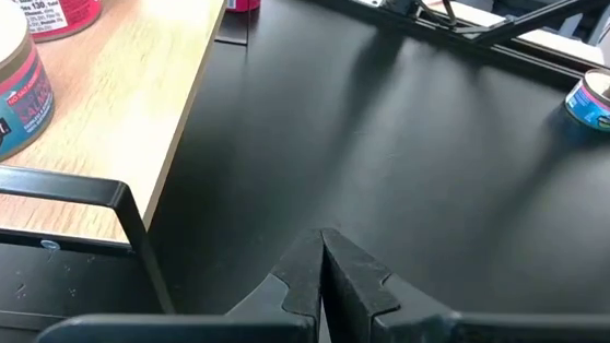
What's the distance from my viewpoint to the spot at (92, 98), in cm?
19.1 centimeters.
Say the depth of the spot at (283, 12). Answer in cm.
I'd estimate 58.3 centimeters.
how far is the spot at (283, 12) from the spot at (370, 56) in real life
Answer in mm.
Roughly 163 millimeters in a straight line.
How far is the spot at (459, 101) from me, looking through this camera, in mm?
The camera is 504 millimeters from the spot at (459, 101).
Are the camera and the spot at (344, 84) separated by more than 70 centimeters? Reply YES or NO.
NO
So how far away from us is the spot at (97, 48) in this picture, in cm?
Its depth is about 21.9 centimeters.
